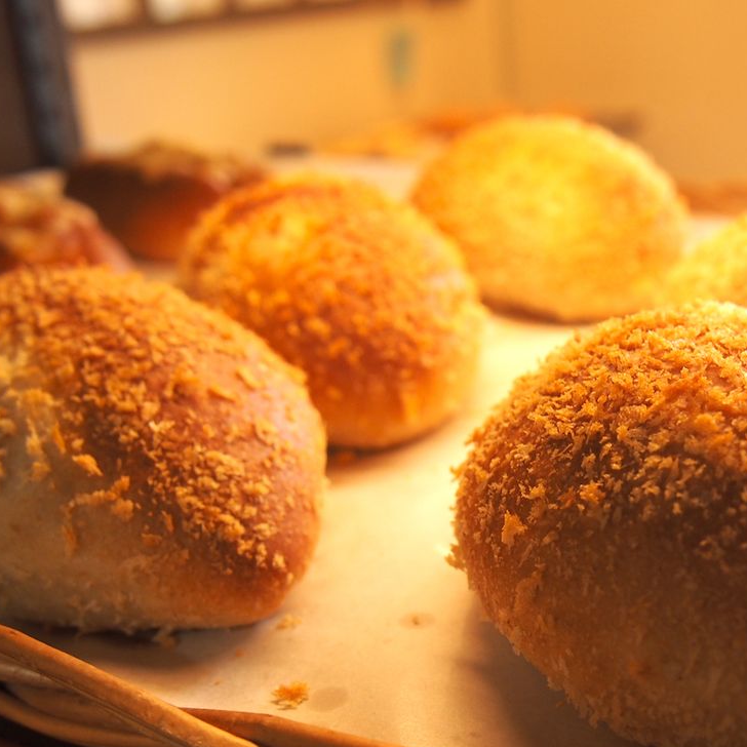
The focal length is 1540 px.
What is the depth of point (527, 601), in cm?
27.9
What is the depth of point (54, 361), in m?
0.315
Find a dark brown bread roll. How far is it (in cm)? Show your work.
Position in the image: (157, 191)
Edge pixels: (68, 196), (265, 174)
Size in pixels = √((265 - 68)² + (196 - 174)²) = 198 px
Real size ≈ 7.2 cm
Depth = focal length · real size / size in pixels = 1540 · 7.2 / 198 = 56.0 cm
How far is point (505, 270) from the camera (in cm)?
47.3
